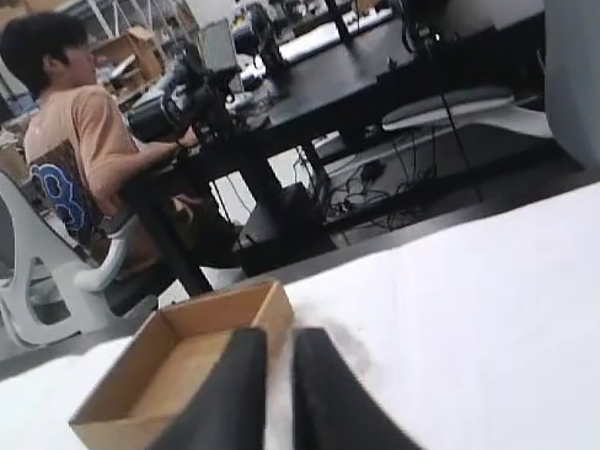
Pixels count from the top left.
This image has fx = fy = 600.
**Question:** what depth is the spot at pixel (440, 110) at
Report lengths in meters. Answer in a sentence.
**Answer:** Measured from the camera, the spot at pixel (440, 110) is 1.233 m away.

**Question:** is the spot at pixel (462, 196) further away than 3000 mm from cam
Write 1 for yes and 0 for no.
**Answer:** 0

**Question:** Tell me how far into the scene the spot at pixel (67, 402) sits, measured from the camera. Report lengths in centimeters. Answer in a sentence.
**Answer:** The spot at pixel (67, 402) has a depth from the camera of 62.8 cm.

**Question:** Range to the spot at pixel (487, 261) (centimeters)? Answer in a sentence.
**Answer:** The depth of the spot at pixel (487, 261) is 51.7 cm.

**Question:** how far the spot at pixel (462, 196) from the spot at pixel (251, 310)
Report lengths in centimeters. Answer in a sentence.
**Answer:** The vector from the spot at pixel (462, 196) to the spot at pixel (251, 310) has a length of 187.3 cm.

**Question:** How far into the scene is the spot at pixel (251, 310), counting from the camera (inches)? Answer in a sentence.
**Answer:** The spot at pixel (251, 310) has a depth from the camera of 22.6 in.

